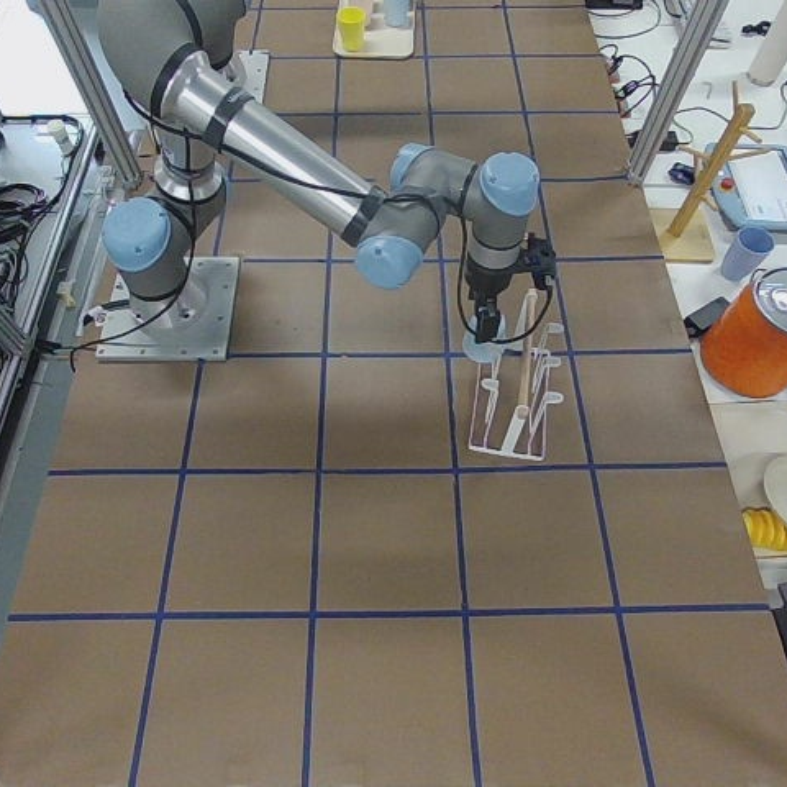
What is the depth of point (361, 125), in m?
1.51
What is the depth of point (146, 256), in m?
1.03
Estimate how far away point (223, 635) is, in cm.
93.2
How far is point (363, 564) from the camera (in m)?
0.98
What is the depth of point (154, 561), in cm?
98.4
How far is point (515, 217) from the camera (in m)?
0.79
